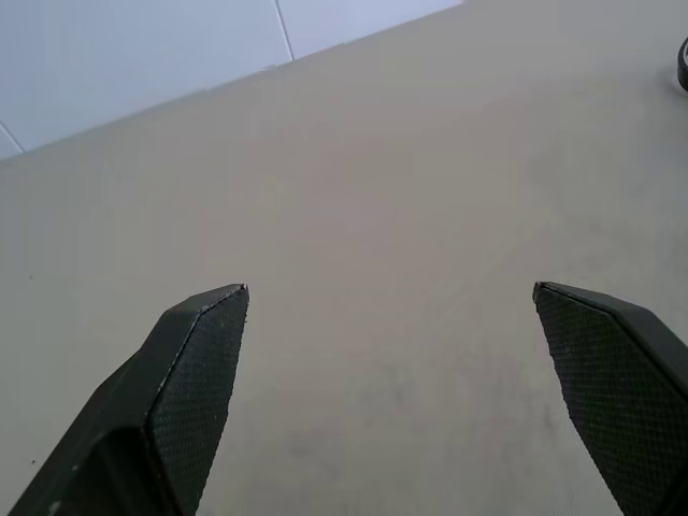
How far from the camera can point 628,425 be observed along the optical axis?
0.070m

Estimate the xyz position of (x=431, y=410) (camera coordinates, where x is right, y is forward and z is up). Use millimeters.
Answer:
(32, 158, -56)

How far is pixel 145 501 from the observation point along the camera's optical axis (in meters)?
0.060

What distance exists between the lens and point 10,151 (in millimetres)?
537

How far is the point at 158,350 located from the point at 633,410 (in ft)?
0.252

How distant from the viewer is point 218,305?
0.084 meters

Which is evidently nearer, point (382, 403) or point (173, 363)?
point (173, 363)

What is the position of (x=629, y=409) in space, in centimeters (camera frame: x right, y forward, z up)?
(4.7, 6.9, -2.4)

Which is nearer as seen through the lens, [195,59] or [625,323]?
[625,323]

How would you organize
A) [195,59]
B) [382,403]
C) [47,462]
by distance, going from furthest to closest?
[195,59]
[382,403]
[47,462]

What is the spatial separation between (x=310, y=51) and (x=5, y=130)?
1.327 ft

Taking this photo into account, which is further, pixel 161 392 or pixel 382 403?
pixel 382 403

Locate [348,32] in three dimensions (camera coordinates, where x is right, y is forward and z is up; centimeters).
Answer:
(0.3, 58.5, 31.9)

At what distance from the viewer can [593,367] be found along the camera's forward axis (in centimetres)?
7.9

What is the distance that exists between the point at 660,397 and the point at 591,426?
0.021 meters

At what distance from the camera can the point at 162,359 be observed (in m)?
0.065

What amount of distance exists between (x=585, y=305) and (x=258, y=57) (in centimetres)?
58.4

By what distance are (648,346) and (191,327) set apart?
7.4 cm

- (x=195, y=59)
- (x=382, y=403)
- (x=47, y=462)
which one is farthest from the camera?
(x=195, y=59)

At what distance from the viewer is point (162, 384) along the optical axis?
0.061 metres

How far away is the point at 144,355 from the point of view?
0.066 meters

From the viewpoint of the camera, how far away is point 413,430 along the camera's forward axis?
152 mm
